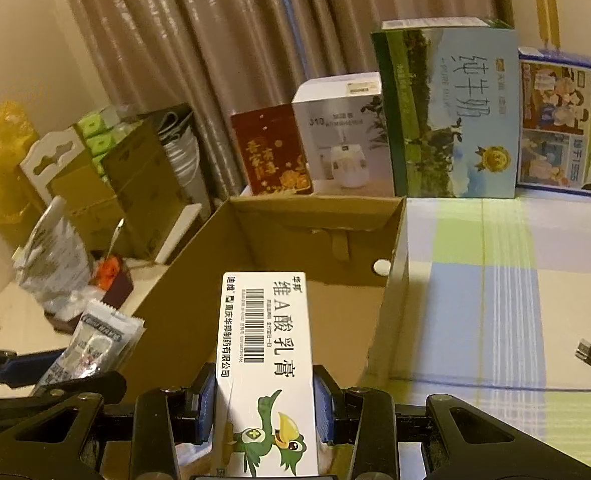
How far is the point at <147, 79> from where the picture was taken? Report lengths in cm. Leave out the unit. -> 161.1
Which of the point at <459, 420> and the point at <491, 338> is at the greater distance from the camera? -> point at <491, 338>
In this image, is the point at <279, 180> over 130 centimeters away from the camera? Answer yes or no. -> no
